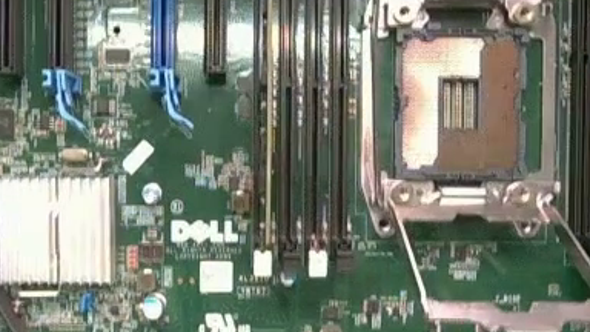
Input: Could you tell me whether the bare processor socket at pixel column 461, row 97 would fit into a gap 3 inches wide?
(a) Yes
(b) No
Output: a
